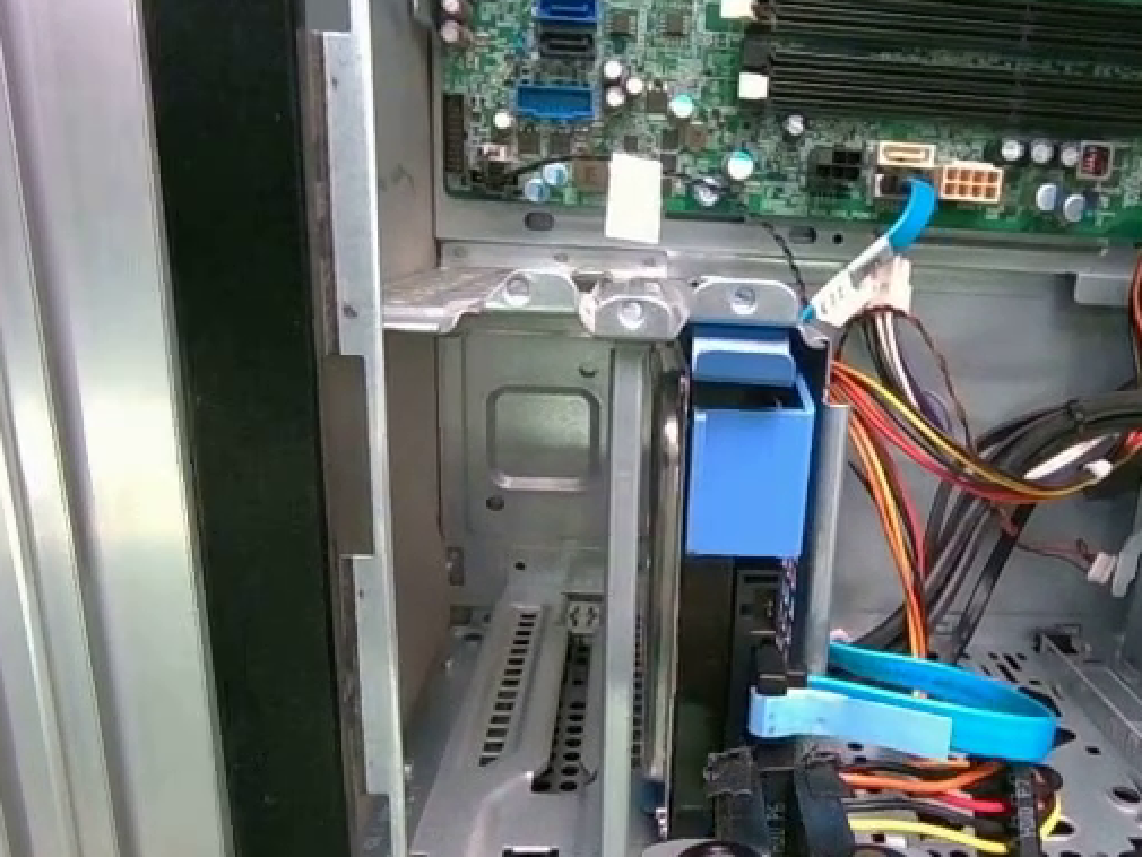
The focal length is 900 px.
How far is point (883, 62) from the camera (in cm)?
26.7
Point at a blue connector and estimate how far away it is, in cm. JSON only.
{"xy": [539, 100], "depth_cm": 26.5}
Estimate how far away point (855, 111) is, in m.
0.271
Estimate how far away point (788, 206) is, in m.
0.280
